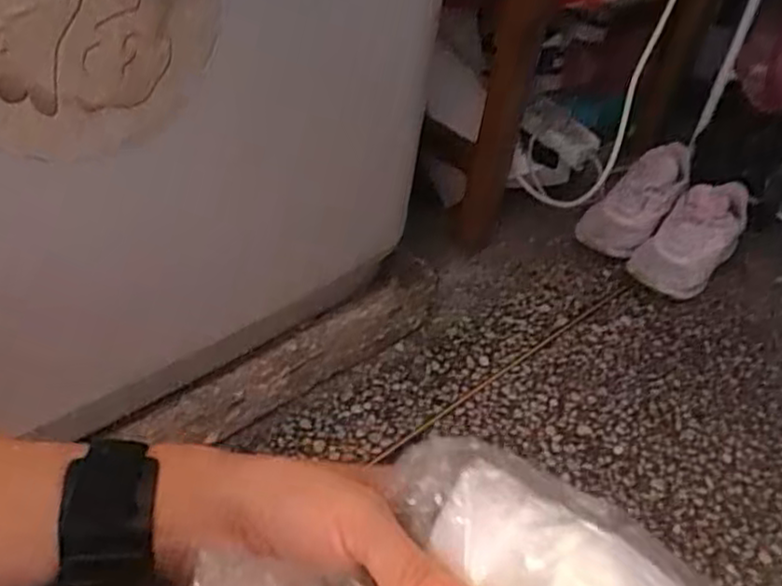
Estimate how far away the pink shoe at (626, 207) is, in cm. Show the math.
Opposite edges: (688, 146), (589, 247)
Real span parallel to the image plane ≈ 21.2 cm
Span in the image = √((688 - 589)² + (247 - 146)²) = 141 px
Focal length ≈ 720 px
Depth = focal length × real span / span in the image = 720 × 21.2 / 141 = 108.3 cm
